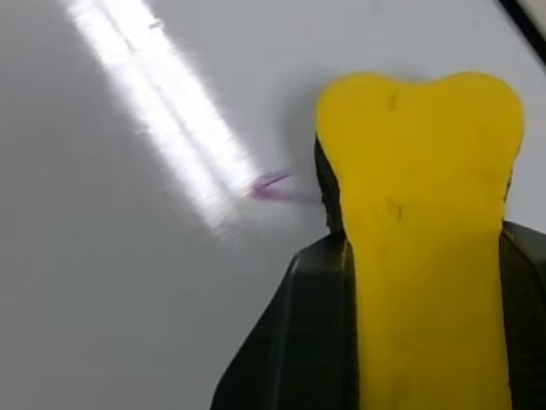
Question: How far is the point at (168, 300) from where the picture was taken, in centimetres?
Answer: Roughly 10.3 centimetres

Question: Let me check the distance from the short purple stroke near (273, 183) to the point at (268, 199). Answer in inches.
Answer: Roughly 0.1 inches

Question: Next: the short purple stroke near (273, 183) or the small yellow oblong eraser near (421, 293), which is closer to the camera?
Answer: The small yellow oblong eraser

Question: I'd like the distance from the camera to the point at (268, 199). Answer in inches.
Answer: Roughly 4.2 inches

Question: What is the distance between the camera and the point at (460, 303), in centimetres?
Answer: Roughly 8.4 centimetres

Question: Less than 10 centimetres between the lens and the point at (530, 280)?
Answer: Yes

